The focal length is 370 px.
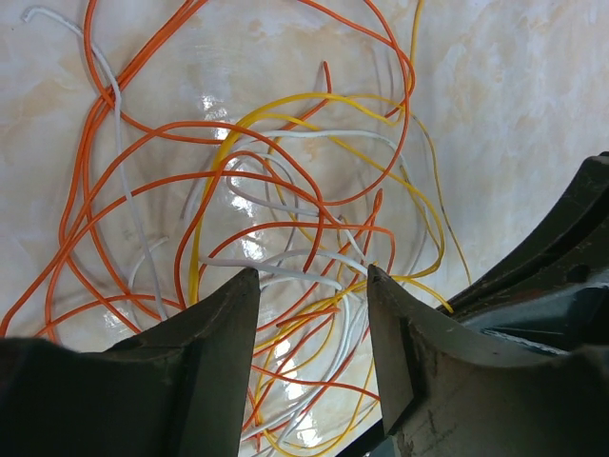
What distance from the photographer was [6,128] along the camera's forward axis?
0.400ft

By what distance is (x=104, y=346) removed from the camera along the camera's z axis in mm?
154

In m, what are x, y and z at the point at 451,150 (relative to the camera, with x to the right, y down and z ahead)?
(0.096, -0.053, 0.251)

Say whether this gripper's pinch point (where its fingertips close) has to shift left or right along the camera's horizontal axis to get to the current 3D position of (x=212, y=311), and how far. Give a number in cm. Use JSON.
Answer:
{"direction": "left", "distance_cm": 2.6}

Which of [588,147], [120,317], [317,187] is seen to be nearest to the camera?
[120,317]

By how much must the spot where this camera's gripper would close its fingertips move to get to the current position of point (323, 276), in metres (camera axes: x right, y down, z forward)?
(0.006, 0.006, 0.050)

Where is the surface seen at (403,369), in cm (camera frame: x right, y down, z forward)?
(2.2, 3.3, 8.6)

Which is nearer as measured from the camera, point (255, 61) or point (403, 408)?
point (403, 408)

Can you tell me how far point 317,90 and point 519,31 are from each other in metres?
0.184

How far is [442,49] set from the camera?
0.225 meters

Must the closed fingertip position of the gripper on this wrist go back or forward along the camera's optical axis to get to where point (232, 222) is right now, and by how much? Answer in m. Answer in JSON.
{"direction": "forward", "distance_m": 0.025}

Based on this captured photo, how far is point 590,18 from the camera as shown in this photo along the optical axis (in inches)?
12.41

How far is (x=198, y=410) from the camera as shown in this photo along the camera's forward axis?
0.072m

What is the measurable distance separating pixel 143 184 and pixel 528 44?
28.8cm

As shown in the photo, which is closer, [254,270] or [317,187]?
[254,270]

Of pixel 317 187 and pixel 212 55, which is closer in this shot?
pixel 212 55

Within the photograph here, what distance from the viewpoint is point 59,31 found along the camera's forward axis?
0.407 ft

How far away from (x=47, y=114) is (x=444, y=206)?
9.05 inches

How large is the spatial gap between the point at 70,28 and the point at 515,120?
0.954 ft

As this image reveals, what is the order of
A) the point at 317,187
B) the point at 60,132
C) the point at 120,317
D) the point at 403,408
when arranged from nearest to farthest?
the point at 403,408
the point at 60,132
the point at 120,317
the point at 317,187

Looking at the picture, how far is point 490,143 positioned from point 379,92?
0.390ft

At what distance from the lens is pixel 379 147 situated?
215mm

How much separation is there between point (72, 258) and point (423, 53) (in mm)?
210

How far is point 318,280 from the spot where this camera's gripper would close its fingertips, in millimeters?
46

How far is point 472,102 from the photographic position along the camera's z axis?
0.829 feet

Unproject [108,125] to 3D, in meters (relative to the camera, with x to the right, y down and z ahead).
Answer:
(-0.075, -0.039, 0.138)

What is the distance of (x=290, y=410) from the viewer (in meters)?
0.218
